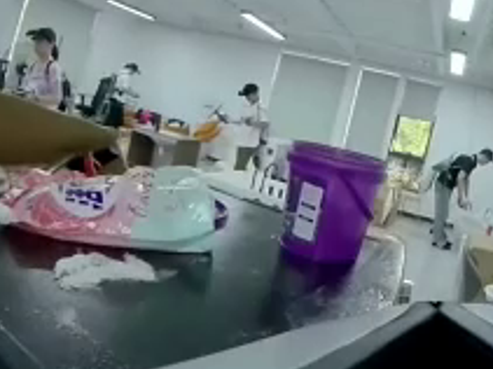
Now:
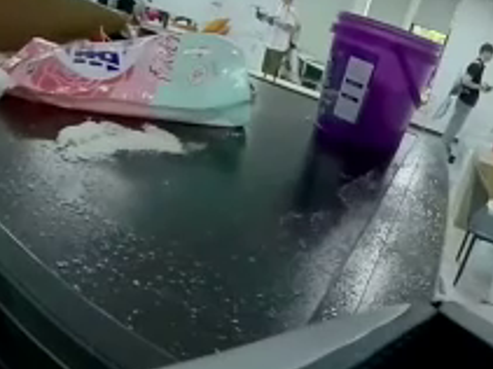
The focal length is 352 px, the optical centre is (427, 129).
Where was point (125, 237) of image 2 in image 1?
[107, 353]
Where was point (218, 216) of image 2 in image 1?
[180, 335]
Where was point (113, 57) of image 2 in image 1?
[98, 196]
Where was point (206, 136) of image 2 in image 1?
[177, 263]
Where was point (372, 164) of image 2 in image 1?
[327, 279]
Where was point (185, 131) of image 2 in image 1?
[159, 259]
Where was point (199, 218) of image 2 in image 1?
[165, 337]
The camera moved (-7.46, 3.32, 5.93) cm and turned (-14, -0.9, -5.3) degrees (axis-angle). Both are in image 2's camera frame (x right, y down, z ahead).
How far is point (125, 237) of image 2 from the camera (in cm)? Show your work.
Same point in image 1: (107, 353)
Lens distortion: too large to triangulate
Depth by eye ≈ 15.2 cm
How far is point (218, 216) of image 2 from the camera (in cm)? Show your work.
Same point in image 1: (180, 335)
Lens distortion: too large to triangulate
Depth by eye ≈ 20.8 cm
